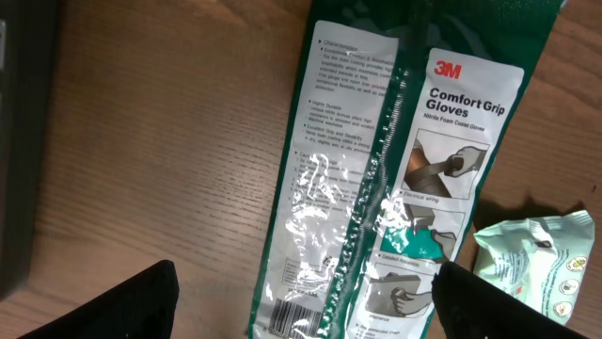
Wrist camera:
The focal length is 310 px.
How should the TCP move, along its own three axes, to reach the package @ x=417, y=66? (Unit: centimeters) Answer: right by 6.7 centimeters, up by 4.8 centimeters, forward by 11.5 centimeters
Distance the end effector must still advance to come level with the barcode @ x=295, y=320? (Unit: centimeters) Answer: 8.5 centimeters
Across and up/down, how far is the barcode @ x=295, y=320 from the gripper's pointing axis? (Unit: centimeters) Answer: left by 0.5 centimeters, down by 13.0 centimeters
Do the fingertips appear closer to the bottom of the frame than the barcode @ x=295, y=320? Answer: nope
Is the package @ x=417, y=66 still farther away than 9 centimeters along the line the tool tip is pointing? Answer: yep
